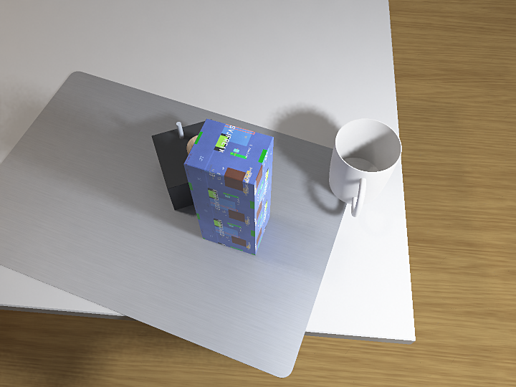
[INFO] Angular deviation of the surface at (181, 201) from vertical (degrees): 0
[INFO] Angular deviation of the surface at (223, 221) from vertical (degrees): 0
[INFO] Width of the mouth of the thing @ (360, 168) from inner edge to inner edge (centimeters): 9.4
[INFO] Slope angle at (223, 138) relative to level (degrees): 0
